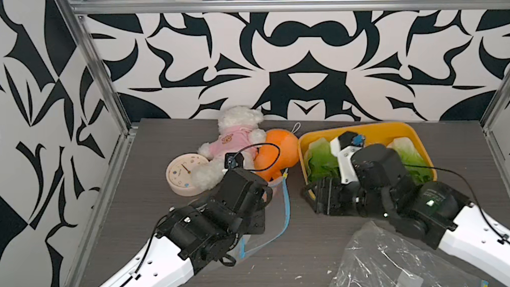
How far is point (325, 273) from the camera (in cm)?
91.9
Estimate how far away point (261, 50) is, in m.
1.08
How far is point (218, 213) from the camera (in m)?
0.56
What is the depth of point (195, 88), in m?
1.16
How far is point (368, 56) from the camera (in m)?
1.10
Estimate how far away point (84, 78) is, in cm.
104.7
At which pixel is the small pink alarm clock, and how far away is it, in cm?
(179, 180), 105.1 cm
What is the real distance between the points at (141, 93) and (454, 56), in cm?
93.7
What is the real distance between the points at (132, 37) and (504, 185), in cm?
112.7
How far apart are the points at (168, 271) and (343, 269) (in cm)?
51.1
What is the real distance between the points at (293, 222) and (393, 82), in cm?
61.7
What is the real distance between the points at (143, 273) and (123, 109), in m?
0.89
